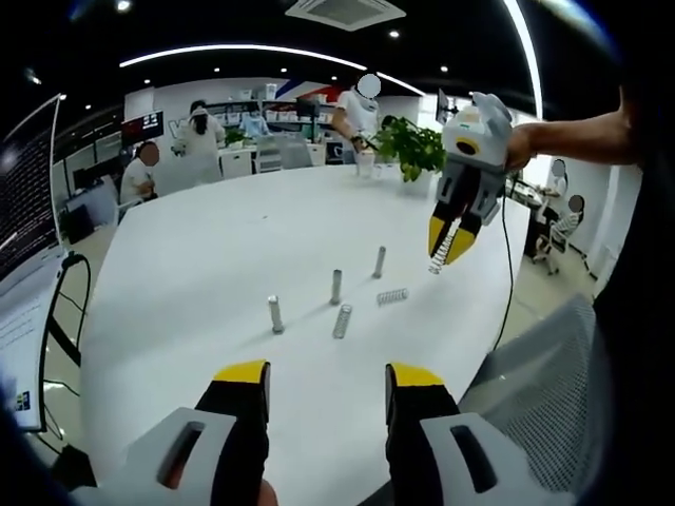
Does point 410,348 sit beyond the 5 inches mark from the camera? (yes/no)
Yes
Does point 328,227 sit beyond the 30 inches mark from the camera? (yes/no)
No
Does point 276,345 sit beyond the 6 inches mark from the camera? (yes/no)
Yes
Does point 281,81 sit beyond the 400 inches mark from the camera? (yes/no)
No
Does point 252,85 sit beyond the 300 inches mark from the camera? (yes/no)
No
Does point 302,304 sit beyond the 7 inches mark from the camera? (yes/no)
Yes
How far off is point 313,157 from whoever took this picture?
Estimated at 120.9 inches.
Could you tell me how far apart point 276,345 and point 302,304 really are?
It comes to 3.2 inches.
